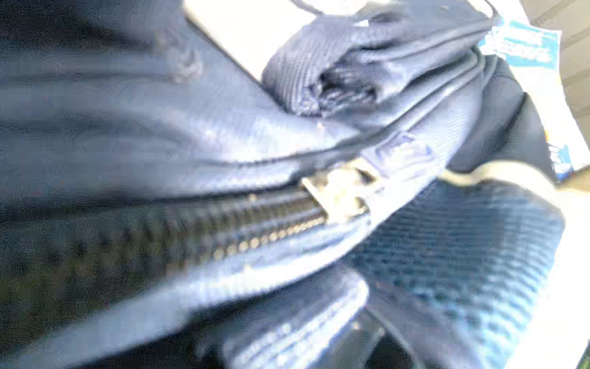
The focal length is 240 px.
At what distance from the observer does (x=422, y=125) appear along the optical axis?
0.252 ft

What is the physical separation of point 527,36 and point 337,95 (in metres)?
0.400

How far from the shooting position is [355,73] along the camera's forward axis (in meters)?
0.065

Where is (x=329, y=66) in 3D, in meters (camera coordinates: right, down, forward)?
(0.009, -0.028, 0.062)

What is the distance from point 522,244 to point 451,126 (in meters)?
0.040

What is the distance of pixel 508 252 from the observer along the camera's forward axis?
63 mm

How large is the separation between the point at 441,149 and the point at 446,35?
4.6cm

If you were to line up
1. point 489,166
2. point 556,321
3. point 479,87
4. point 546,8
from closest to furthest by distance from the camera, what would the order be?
point 489,166, point 479,87, point 556,321, point 546,8

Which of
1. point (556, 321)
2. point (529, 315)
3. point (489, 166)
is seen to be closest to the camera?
point (529, 315)

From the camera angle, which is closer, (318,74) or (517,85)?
(318,74)

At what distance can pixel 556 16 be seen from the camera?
420 mm

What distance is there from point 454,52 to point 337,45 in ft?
0.213

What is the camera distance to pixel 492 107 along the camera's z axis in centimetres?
10.4

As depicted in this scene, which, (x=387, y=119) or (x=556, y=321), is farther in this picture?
(x=556, y=321)

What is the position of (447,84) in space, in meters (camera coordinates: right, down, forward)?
(0.059, -0.036, 0.094)

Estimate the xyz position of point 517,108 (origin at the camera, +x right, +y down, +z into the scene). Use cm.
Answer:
(9.3, -3.0, 10.3)

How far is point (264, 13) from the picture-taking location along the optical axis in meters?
0.062

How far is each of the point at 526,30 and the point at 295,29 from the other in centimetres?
40.9

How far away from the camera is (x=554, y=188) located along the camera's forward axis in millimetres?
75

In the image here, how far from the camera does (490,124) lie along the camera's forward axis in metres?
0.098

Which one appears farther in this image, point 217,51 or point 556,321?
point 556,321

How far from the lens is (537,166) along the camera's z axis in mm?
79

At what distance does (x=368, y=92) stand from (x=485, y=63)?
0.092 metres
